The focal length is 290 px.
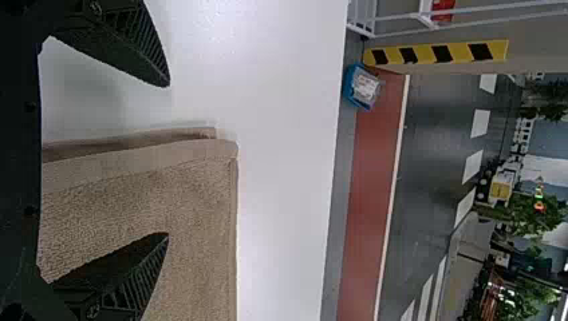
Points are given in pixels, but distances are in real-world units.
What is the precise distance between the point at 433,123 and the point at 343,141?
84.21 inches

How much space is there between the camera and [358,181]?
2.255 metres

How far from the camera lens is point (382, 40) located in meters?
1.848

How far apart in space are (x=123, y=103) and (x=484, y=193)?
894.3 centimetres

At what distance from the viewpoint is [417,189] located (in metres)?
3.508

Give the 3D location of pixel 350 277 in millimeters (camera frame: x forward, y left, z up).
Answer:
(2453, -561, -1006)

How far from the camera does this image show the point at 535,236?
6.760 m

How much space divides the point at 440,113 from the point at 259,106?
13.177 feet

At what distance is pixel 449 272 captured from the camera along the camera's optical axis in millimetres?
6024

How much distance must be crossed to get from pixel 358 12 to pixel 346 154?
0.897 metres

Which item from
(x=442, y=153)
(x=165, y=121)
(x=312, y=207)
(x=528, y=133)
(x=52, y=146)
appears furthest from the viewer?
(x=528, y=133)

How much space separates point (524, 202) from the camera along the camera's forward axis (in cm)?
751.0

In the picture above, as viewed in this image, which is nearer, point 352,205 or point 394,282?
point 352,205

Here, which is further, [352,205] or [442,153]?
[442,153]

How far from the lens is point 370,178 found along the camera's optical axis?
242.1cm

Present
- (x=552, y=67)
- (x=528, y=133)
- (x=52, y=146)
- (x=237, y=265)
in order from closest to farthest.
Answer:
(x=52, y=146)
(x=237, y=265)
(x=552, y=67)
(x=528, y=133)

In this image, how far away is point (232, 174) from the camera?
0.259m

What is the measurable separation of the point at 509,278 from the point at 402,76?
12.163 m

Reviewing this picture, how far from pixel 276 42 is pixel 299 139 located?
0.353ft

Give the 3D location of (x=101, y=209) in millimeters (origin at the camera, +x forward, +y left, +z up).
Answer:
(189, 120, -33)

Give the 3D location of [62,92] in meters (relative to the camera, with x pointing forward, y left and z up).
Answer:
(0.167, 0.129, 0.039)

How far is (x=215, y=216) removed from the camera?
256 mm
